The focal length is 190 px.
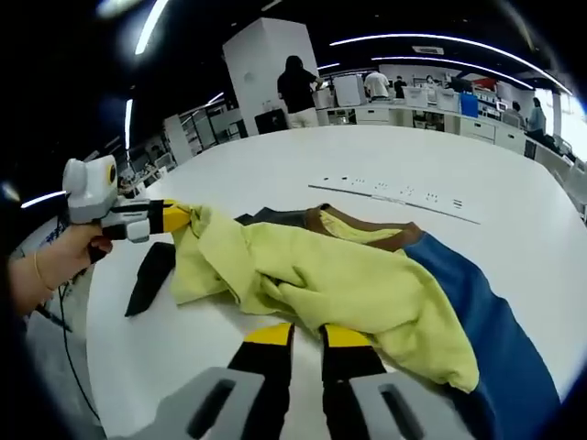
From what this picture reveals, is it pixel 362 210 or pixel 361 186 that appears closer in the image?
pixel 362 210

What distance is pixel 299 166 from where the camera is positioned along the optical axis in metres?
0.451

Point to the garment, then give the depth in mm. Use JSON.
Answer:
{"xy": [339, 275], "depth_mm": 132}

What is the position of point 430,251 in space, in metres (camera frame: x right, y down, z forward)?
(0.133, 0.017, 0.170)

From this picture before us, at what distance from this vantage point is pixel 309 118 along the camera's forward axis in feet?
6.351

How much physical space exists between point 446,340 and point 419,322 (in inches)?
0.99

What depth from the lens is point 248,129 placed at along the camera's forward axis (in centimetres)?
276.7

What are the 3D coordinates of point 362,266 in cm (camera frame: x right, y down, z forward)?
(4.4, 2.3, 13.7)

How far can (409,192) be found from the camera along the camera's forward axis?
0.873ft

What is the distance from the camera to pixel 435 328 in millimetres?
95

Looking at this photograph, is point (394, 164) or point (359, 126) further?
point (359, 126)

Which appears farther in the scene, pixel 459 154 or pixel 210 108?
pixel 210 108

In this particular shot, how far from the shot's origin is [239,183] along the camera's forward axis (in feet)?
1.509

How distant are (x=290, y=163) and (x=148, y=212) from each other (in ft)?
1.237

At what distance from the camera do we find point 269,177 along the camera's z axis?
441 millimetres

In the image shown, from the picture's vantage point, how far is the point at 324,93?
6.213 feet

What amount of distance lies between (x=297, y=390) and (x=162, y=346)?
16.1cm

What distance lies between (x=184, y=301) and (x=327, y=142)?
596 millimetres
